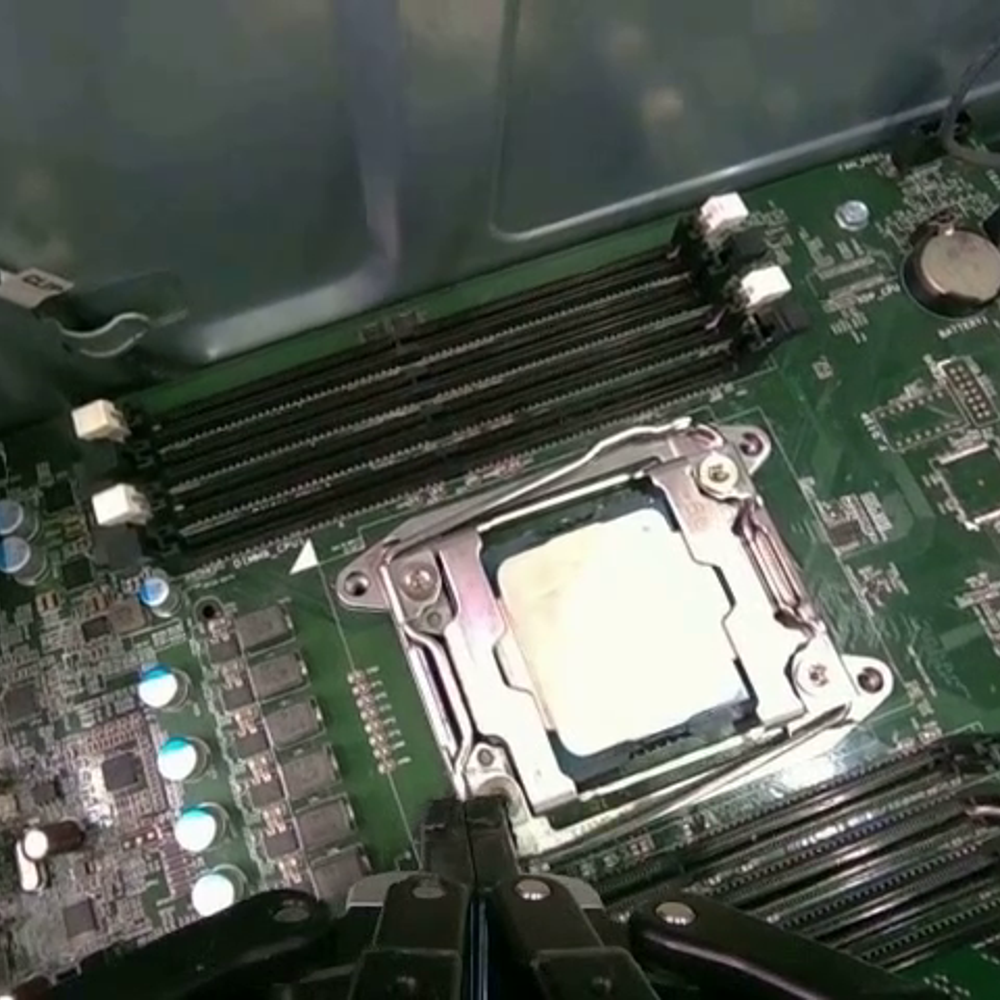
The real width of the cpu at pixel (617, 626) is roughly 4.5 centimetres.
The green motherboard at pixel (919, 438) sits 18.8 centimetres from the camera.
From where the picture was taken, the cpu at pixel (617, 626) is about 16.8 centimetres away.
